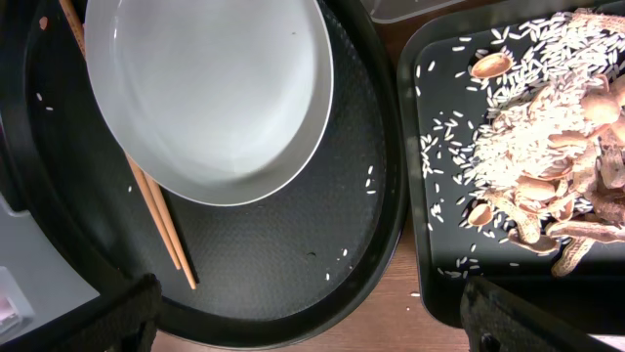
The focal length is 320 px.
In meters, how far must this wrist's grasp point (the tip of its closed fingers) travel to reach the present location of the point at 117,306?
0.050

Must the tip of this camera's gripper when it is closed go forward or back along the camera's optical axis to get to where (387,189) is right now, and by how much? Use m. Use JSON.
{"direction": "forward", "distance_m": 0.126}

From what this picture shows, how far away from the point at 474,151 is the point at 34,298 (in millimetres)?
410

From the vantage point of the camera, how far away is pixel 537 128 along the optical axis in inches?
7.16

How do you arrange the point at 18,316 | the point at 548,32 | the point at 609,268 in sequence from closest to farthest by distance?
the point at 548,32
the point at 609,268
the point at 18,316

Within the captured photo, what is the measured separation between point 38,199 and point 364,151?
322 mm

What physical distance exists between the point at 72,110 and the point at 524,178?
358 millimetres

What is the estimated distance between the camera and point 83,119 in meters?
0.278

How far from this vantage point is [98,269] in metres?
0.328

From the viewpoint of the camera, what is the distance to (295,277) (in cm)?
27.2

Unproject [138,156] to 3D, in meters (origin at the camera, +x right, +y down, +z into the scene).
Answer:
(-0.138, -0.015, 0.253)

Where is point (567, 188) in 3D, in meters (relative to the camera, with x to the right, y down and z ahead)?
(0.152, 0.008, 0.185)

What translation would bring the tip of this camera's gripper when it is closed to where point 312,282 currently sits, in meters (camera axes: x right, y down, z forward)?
(0.003, 0.056, 0.175)

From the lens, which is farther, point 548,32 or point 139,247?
point 139,247

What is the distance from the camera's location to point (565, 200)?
19.0 centimetres

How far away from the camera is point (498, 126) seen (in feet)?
0.622

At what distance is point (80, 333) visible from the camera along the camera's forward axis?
0.207ft

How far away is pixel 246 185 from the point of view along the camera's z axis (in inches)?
9.83

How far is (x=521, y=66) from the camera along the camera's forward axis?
18.0 centimetres

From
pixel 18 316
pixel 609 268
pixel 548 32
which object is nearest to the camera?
pixel 548 32

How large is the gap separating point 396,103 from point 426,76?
0.087 feet

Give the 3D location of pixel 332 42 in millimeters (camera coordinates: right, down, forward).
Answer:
(14, -85, 202)

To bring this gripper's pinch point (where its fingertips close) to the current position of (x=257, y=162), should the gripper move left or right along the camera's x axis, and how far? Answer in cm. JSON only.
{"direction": "left", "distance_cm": 4.0}

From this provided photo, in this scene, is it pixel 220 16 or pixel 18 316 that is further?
pixel 18 316

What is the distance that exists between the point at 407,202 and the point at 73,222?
0.333 m

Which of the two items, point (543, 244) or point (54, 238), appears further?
point (54, 238)

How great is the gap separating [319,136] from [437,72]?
8.2 centimetres
